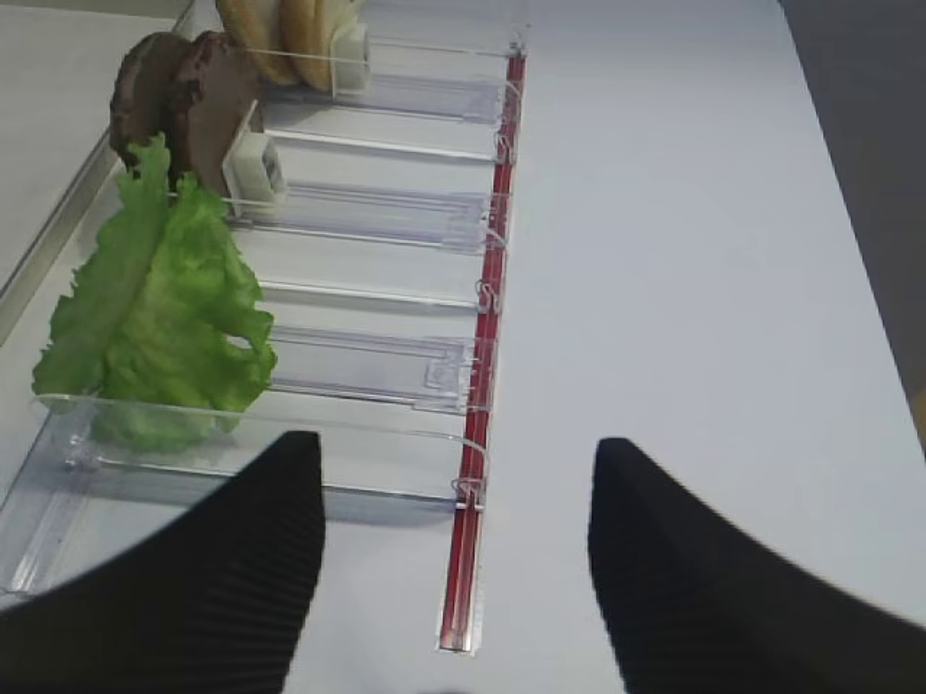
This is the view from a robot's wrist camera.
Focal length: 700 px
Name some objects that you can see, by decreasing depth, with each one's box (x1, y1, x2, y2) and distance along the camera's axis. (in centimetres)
bread bun: [279, 0, 360, 93]; 40.7 cm
bread bun: [216, 0, 301, 85]; 40.6 cm
green lettuce leaf: [33, 139, 276, 450]; 27.8 cm

